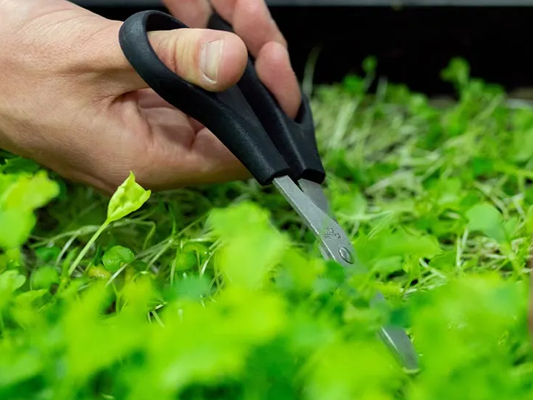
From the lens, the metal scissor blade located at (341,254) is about 313 millimetres away.
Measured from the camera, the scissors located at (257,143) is 318 millimetres away.
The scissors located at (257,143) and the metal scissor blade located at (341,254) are 45 millimetres apart.
